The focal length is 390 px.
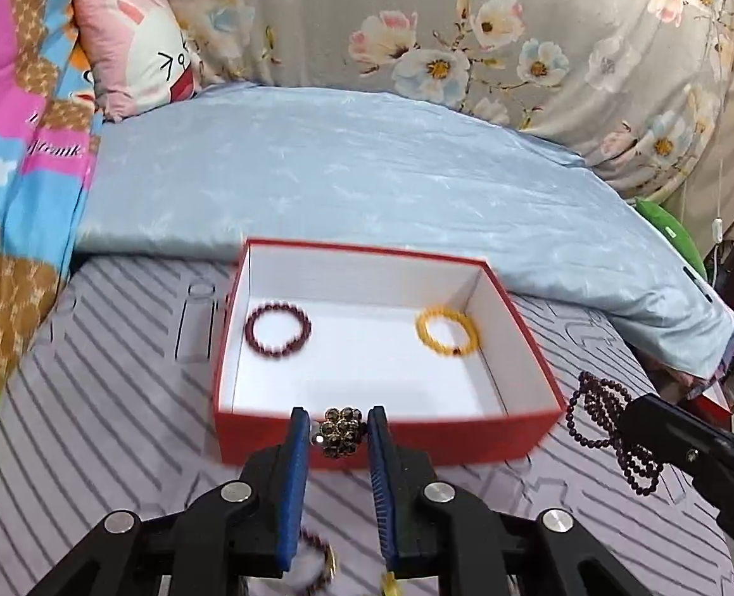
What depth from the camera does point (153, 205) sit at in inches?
15.41

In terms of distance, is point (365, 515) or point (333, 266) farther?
point (333, 266)

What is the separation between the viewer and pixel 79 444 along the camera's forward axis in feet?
0.655

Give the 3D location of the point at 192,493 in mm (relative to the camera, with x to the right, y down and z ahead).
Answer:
(-108, 121, 203)

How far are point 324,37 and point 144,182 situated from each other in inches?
29.44

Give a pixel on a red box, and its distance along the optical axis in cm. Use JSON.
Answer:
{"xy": [533, 358], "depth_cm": 28.2}

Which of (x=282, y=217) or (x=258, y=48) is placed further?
(x=258, y=48)

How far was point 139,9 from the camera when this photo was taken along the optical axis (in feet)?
1.909

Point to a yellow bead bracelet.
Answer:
[446, 333]

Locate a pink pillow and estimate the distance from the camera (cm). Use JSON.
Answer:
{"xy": [140, 54], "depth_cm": 62.1}

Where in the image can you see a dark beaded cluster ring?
[340,432]

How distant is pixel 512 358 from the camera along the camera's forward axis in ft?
1.028

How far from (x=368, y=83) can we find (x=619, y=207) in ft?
2.647

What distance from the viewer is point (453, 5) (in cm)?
82.2

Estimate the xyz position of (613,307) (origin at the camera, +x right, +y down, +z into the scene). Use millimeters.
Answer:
(361, 9, 487)

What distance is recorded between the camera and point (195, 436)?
236mm

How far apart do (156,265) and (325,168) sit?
30.1 centimetres

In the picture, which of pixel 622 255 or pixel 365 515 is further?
pixel 622 255

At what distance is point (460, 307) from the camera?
0.404m

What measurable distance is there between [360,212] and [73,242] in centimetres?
33.9

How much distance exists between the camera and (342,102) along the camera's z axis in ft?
3.073

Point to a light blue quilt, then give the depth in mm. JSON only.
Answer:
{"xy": [368, 178], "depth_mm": 570}

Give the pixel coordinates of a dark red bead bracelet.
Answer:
(278, 328)
